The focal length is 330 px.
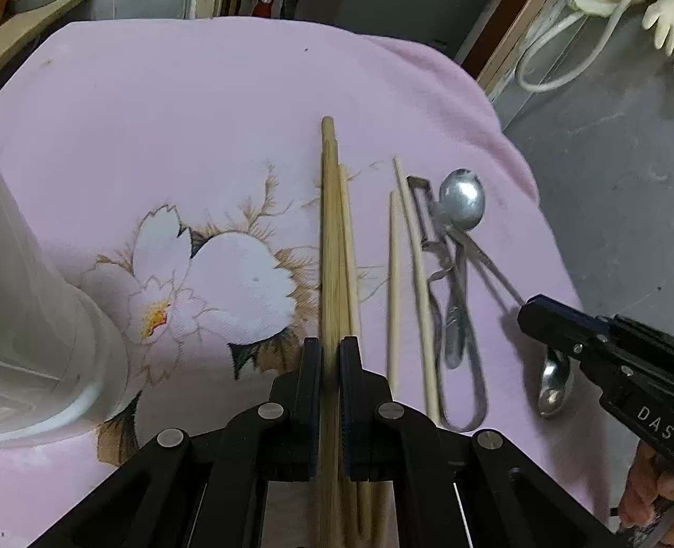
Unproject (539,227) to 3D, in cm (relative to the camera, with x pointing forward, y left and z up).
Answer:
(22.7, -16.7, 3.7)

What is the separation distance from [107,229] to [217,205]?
0.181ft

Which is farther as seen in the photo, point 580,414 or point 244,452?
point 580,414

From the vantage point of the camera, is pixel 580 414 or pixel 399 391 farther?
pixel 580 414

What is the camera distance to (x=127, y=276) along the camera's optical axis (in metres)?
0.115

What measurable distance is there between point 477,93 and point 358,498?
13.55 inches

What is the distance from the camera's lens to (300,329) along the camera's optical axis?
0.433ft

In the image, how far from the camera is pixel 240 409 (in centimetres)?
10.8

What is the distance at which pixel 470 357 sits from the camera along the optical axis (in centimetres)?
15.2

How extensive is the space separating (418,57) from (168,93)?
0.796ft

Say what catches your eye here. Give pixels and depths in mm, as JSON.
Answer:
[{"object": "pink cloth", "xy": [166, 118], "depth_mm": 157}]

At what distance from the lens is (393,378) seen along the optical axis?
0.136 m

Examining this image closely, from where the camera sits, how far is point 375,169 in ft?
0.637

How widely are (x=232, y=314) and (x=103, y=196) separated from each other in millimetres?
91

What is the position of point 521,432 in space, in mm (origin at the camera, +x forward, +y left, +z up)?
(140, -101, -87)

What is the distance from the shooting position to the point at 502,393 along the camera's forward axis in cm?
14.8

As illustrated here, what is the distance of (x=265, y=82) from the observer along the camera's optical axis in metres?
0.197

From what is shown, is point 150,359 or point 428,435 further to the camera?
point 150,359
